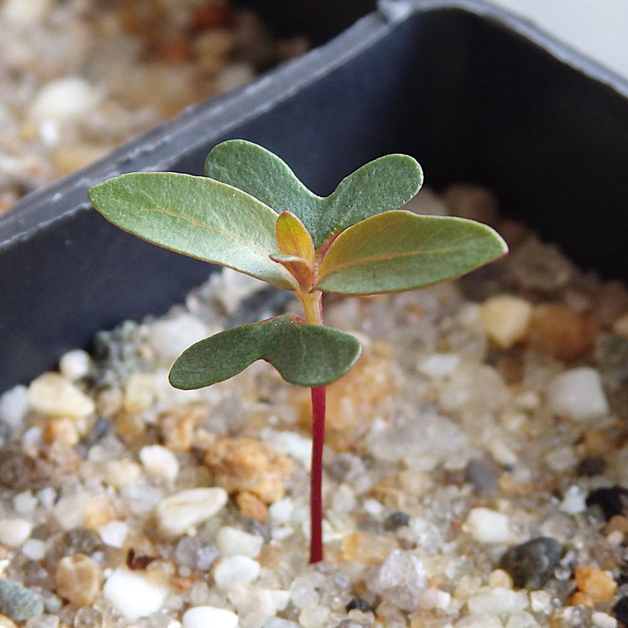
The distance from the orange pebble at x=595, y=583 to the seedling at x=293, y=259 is 2.4 centimeters.
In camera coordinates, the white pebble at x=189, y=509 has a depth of 7.2 centimeters.
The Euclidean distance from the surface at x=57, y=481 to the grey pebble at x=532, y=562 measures 2.5 centimeters.
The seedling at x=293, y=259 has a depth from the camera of 5.8 centimeters.
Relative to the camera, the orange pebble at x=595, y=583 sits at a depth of 6.8 centimeters.
